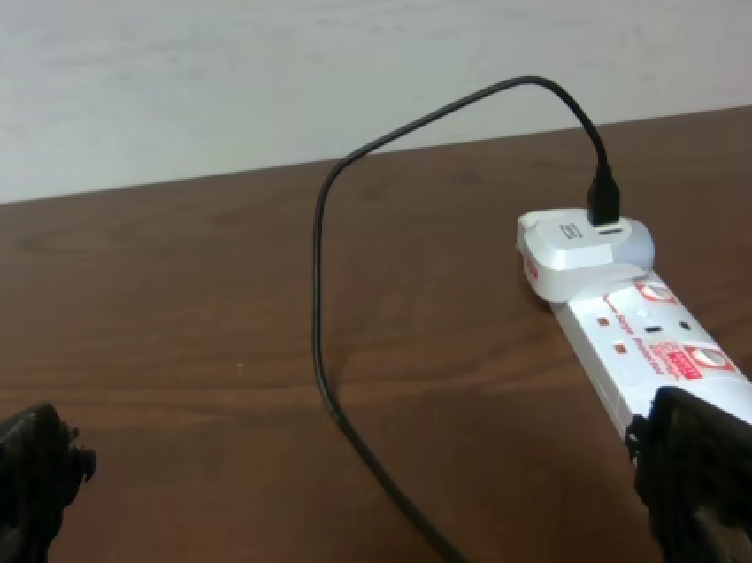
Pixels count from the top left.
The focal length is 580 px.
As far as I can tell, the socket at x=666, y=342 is 28.9 cm from the camera.
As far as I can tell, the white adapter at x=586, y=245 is 32.1 cm from the camera.
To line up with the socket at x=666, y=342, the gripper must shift right.
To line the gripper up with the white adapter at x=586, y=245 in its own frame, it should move 13.6 cm right and 6.4 cm down.
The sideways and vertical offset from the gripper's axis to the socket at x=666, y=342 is 16.3 cm right and 9.5 cm down.
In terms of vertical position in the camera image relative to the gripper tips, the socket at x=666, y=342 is further up.
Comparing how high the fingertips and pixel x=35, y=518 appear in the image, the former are higher.
